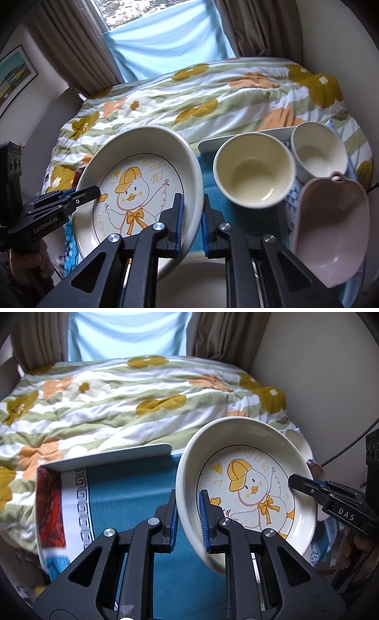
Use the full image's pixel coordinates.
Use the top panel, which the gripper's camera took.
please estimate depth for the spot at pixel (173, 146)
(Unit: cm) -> 14.7 centimetres, roughly.
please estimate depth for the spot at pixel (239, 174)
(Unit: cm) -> 23.3 centimetres, roughly.
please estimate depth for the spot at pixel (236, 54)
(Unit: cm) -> 97.5 centimetres, roughly.
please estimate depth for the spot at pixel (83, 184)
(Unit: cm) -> 16.1 centimetres, roughly.
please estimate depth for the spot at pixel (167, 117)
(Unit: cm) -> 70.0 centimetres, roughly.
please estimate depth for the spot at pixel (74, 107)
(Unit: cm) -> 101.0 centimetres, roughly.
